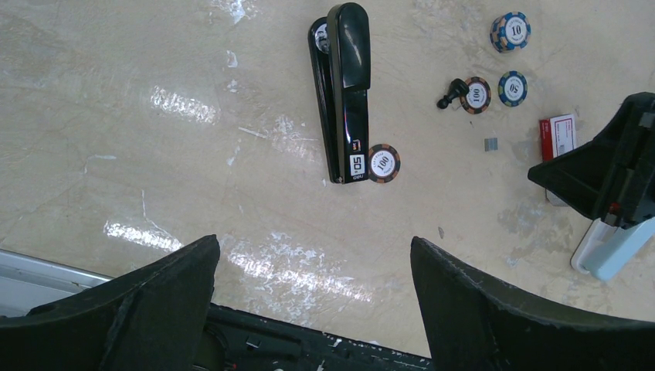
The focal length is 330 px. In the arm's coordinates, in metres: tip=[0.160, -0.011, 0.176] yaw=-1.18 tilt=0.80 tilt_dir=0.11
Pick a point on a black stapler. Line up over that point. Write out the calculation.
Black stapler: at (340, 38)
Spot straight below the gripper: (272, 198)
Error right in the image ≈ 0.042 m
Error up in the image ≈ 0.128 m
Image right, in the arm's axes = (cos(yaw), sin(yaw)) = (cos(-1.18), sin(-1.18)) = (0.381, -0.925)
Image up, in the arm's axes = (-sin(yaw), cos(yaw)) = (0.925, 0.381)
Move = error right * image right + error up * image up = 0.042 * (0.381, -0.925) + 0.128 * (0.925, 0.381) = (0.134, 0.010) m
Goal = tip + move = (0.160, -0.011) + (0.134, 0.010) = (0.294, -0.001) m
Length of the move = sqrt(0.134^2 + 0.010^2) = 0.134 m
Already lined up (within 0.02 m)? 0.134 >= 0.02, so no
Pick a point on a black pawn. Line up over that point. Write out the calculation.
Black pawn: at (458, 90)
Spot straight below the gripper: (272, 198)
Error right in the image ≈ 0.191 m
Error up in the image ≈ 0.111 m
Image right, in the arm's axes = (cos(yaw), sin(yaw)) = (cos(-1.18), sin(-1.18)) = (0.381, -0.925)
Image up, in the arm's axes = (-sin(yaw), cos(yaw)) = (0.925, 0.381)
Move = error right * image right + error up * image up = 0.191 * (0.381, -0.925) + 0.111 * (0.925, 0.381) = (0.175, -0.134) m
Goal = tip + move = (0.160, -0.011) + (0.175, -0.134) = (0.335, -0.145) m
Length of the move = sqrt(0.175^2 + (-0.134)^2) = 0.220 m
Already lined up (within 0.02 m)? 0.220 >= 0.02, so no
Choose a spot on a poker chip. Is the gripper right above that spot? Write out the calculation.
Poker chip: at (383, 154)
Spot straight below the gripper: (272, 198)
Error right in the image ≈ 0.111 m
Error up in the image ≈ 0.044 m
Image right, in the arm's axes = (cos(yaw), sin(yaw)) = (cos(-1.18), sin(-1.18)) = (0.381, -0.925)
Image up, in the arm's axes = (-sin(yaw), cos(yaw)) = (0.925, 0.381)
Move = error right * image right + error up * image up = 0.111 * (0.381, -0.925) + 0.044 * (0.925, 0.381) = (0.083, -0.086) m
Goal = tip + move = (0.160, -0.011) + (0.083, -0.086) = (0.243, -0.097) m
Length of the move = sqrt(0.083^2 + (-0.086)^2) = 0.120 m
Lined up (within 0.02 m)? 0.120 >= 0.02, so no
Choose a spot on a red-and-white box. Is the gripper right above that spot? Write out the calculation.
Red-and-white box: at (558, 138)
Spot straight below the gripper: (272, 198)
Error right in the image ≈ 0.329 m
Error up in the image ≈ 0.066 m
Image right, in the arm's axes = (cos(yaw), sin(yaw)) = (cos(-1.18), sin(-1.18)) = (0.381, -0.925)
Image up, in the arm's axes = (-sin(yaw), cos(yaw)) = (0.925, 0.381)
Move = error right * image right + error up * image up = 0.329 * (0.381, -0.925) + 0.066 * (0.925, 0.381) = (0.186, -0.279) m
Goal = tip + move = (0.160, -0.011) + (0.186, -0.279) = (0.346, -0.290) m
Length of the move = sqrt(0.186^2 + (-0.279)^2) = 0.335 m
Lined up (within 0.02 m)? 0.335 >= 0.02, so no
